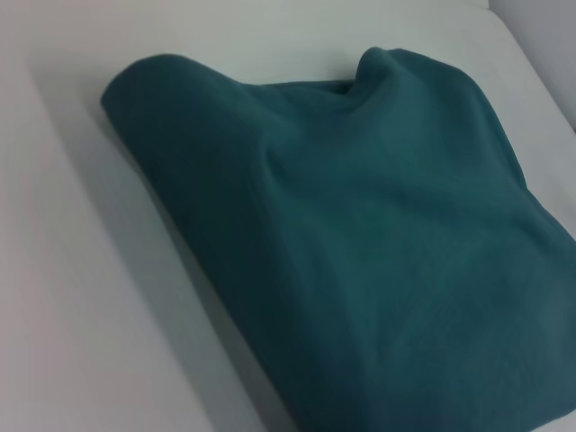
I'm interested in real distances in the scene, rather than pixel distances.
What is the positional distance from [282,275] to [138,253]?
0.055 metres

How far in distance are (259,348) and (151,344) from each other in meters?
0.043

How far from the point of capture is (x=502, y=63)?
24.49 inches

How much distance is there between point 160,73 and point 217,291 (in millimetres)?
90

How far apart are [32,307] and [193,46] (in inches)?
6.60

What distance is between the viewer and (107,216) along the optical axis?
20.8 cm

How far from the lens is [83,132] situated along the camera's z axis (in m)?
0.219

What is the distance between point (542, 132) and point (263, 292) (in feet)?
1.625

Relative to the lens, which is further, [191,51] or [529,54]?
[529,54]

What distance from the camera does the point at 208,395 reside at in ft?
0.654

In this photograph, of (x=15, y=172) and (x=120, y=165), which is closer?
(x=15, y=172)

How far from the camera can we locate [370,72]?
13.48 inches

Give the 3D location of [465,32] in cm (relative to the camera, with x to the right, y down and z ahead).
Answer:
(19.6, -20.0, 59.1)

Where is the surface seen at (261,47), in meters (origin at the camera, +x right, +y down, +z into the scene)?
(-0.012, -0.104, 0.330)

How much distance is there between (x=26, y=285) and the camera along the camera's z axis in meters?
0.177

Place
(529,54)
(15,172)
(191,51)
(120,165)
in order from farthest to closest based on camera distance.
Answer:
(529,54), (191,51), (120,165), (15,172)

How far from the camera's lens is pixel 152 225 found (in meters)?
0.218

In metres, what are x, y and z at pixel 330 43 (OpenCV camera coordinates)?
(0.034, -0.124, 0.387)

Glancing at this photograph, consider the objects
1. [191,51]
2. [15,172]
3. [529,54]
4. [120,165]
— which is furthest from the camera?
[529,54]

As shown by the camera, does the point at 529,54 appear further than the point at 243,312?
Yes

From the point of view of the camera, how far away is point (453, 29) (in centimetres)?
57.1

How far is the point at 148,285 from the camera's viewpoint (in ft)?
0.671
